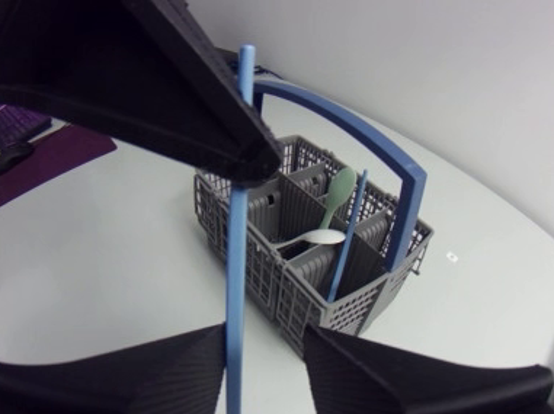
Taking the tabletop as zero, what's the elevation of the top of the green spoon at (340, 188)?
Its top is 16.5 cm up.
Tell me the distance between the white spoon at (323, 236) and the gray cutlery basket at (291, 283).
roughly 6.4 cm
